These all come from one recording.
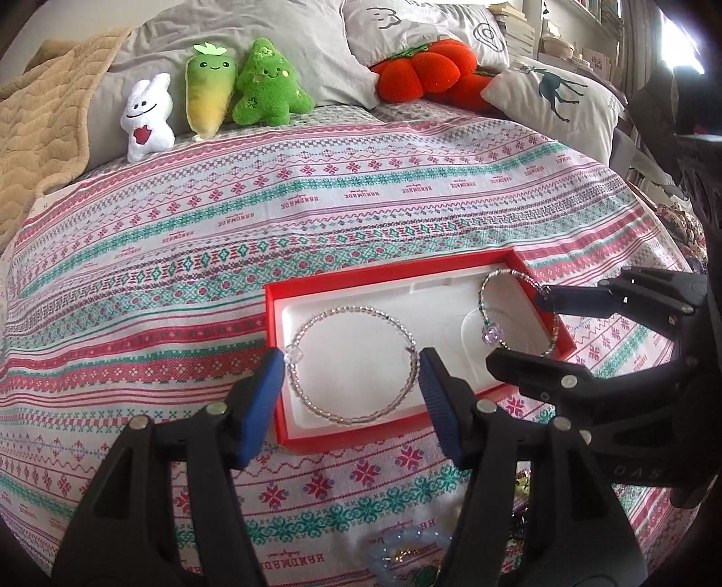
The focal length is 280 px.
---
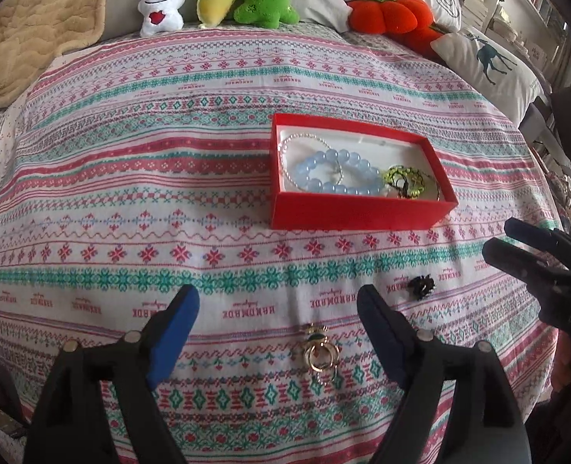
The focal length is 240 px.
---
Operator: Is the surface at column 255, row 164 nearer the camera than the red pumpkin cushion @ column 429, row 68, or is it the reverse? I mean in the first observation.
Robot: The surface at column 255, row 164
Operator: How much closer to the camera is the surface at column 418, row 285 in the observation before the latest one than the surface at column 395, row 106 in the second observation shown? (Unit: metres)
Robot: 0.156 metres
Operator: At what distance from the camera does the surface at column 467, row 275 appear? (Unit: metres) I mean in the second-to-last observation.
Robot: 0.182 metres
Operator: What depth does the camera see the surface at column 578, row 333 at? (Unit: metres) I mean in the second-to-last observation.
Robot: 0.192 metres
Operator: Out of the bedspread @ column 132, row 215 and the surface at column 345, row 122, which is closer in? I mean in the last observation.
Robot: The bedspread @ column 132, row 215
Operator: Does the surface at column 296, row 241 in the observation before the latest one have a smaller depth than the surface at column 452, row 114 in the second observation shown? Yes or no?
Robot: Yes
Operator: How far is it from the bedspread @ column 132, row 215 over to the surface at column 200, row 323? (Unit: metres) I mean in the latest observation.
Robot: 0.109 metres
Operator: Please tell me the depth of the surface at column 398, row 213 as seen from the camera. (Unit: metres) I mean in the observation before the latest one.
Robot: 0.291 metres
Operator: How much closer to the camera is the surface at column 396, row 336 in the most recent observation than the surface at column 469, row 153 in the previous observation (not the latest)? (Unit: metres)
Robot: 0.289 metres
